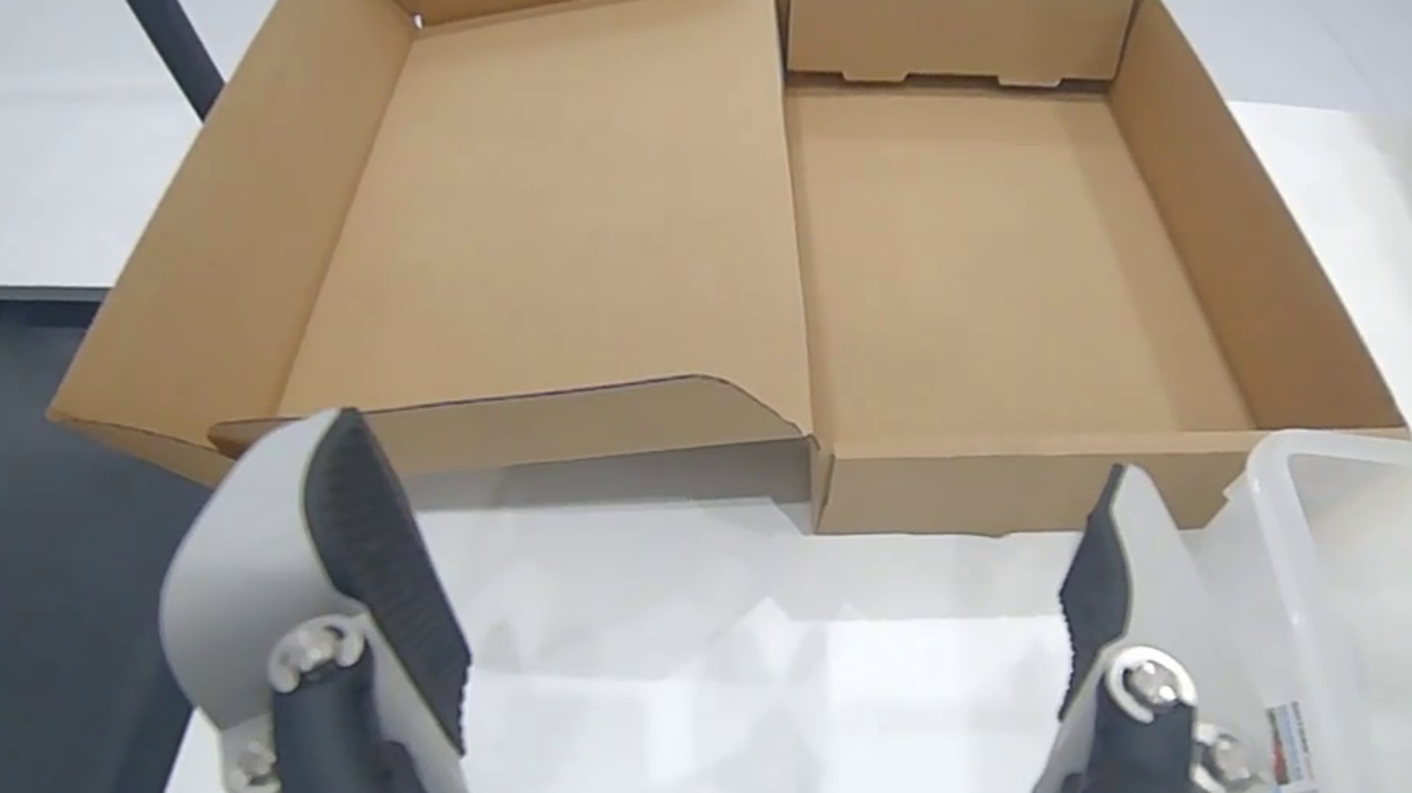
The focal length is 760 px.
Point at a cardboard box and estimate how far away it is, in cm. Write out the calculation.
Position in the image: (494, 193)
Opposite edges: (189, 154), (1306, 246)
Size in pixels = √((1306 - 189)² + (246 - 154)²) = 1121 px
Real size ≈ 46.0 cm
Depth = focal length · real size / size in pixels = 760 · 46.0 / 1121 = 31.2 cm
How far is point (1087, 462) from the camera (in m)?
0.254
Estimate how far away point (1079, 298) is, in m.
0.367
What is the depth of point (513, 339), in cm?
29.8
